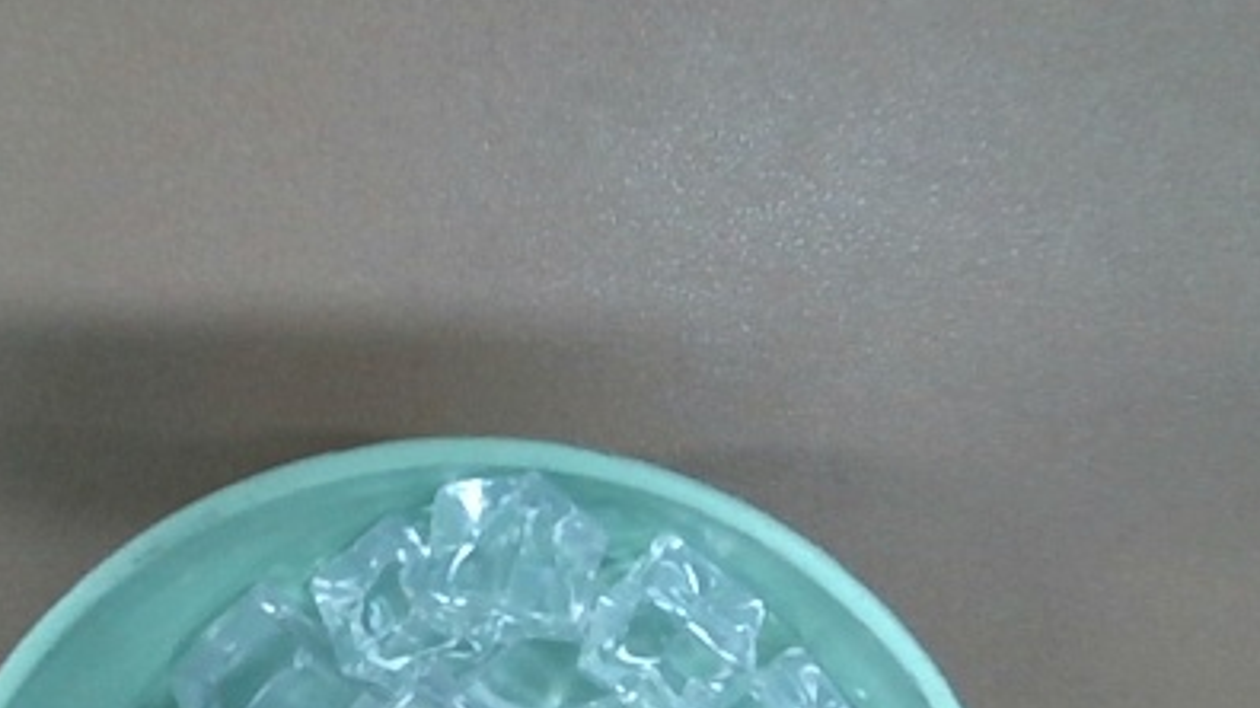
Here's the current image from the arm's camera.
Could you tell me the width of the ice @ 671,636 in cm?
2.0 centimetres
What depth does the camera see the ice @ 671,636 at?
[1] 2.3 centimetres
[2] 16.2 centimetres
[3] 4.4 centimetres
[4] 8.4 centimetres
2
